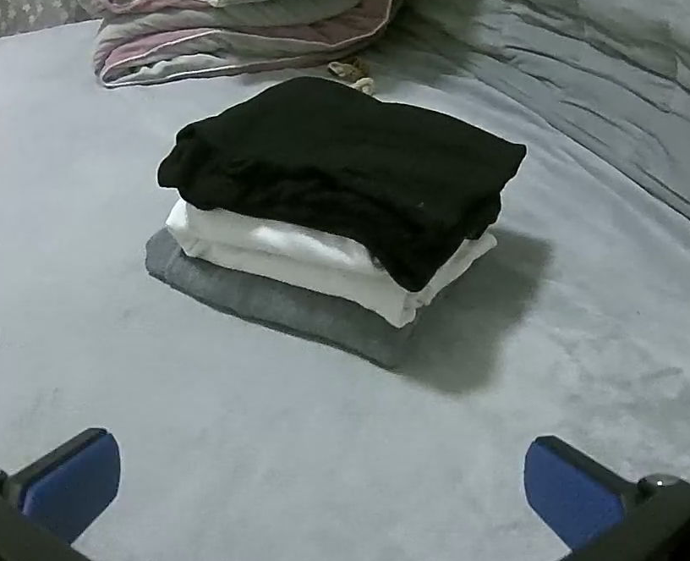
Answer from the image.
Measured from the camera, the flat grey garment located at (281,308) is thirty-seven centimetres away.
From the viewpoint of this photo, the spot at (40,54) is one hundred six centimetres away.
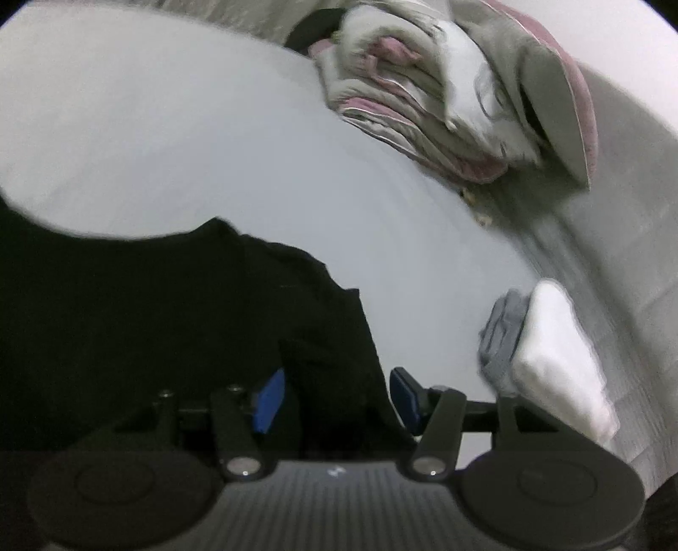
Measured from the camera, the spot at (218,370) is fifteen centimetres away.
From the viewpoint of this photo, the grey sheet located at (212,127) is twenty-nine centimetres away.
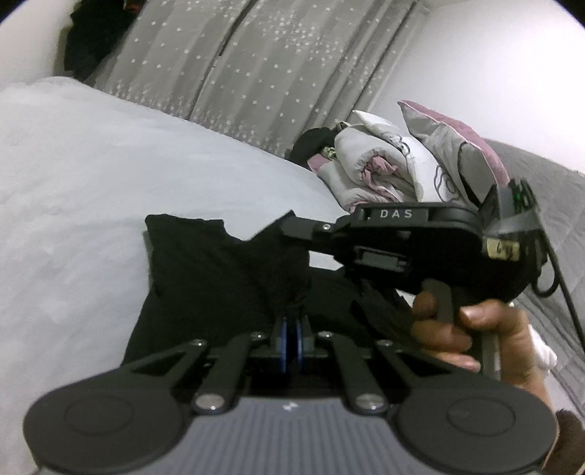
Measured from the camera, the white bedsheet located at (73,183) is twenty-three centimetres away.
From the viewpoint of this photo, the starred curtain located at (256,73) is one hundred seventy-eight centimetres away.
